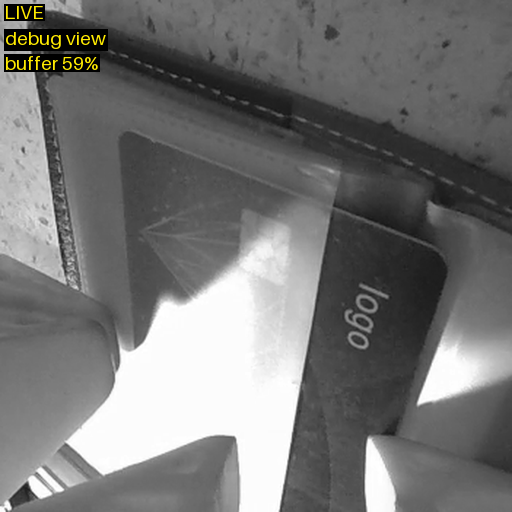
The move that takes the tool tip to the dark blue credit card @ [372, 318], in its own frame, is 9 mm to the right, 29 mm up and 2 mm back.
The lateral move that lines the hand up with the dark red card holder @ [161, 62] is 23 mm to the left.
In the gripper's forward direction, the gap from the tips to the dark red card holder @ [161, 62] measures 27 mm.
